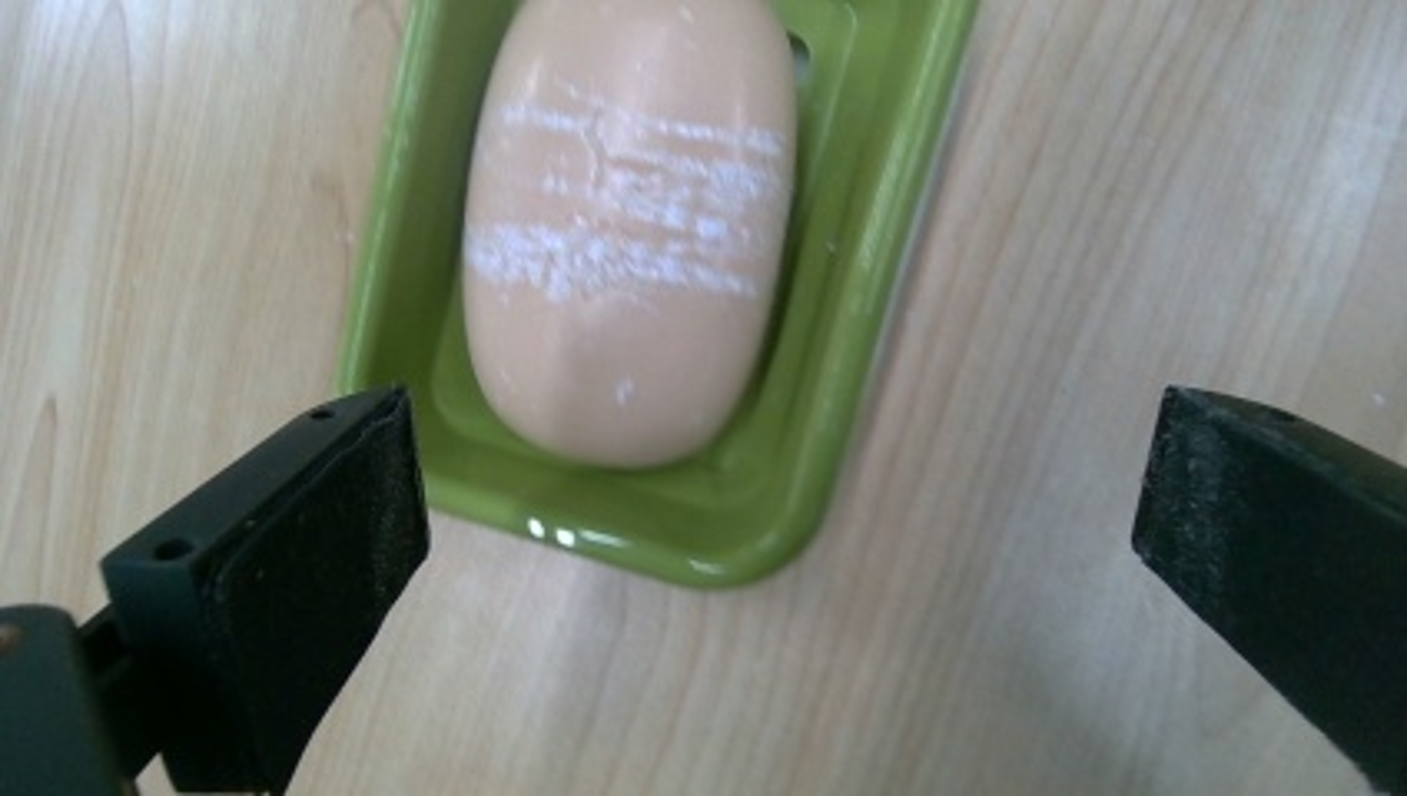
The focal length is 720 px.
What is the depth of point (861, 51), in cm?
13.5
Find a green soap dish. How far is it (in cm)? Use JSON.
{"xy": [701, 522], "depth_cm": 13.8}
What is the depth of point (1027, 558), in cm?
15.5
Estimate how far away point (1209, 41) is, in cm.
13.9
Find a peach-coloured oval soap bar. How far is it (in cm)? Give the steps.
Position in the image: (638, 117)
Endpoints: (466, 233), (781, 233)
Apparent span = 781 - 466 = 315 px
Physical span: about 5.5 cm
Depth = focal length * physical span / apparent span = 720 * 5.5 / 315 = 12.6 cm
